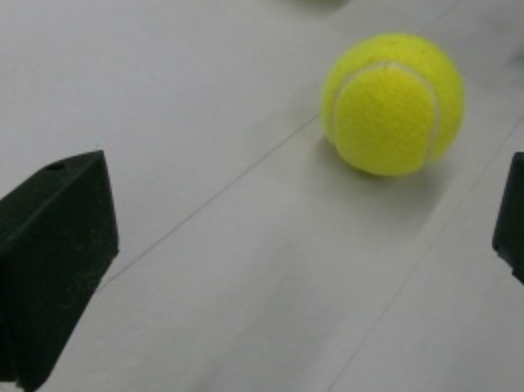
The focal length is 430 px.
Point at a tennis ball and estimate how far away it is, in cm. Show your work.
Position in the image: (395, 87)
Opposite edges: (323, 105), (463, 105)
Size in pixels = 463 - 323 = 140 px
Real size ≈ 6.1 cm
Depth = focal length × real size / size in pixels = 430 × 6.1 / 140 = 18.7 cm
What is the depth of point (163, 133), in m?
0.223
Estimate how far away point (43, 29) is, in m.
0.264
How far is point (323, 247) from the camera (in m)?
0.193
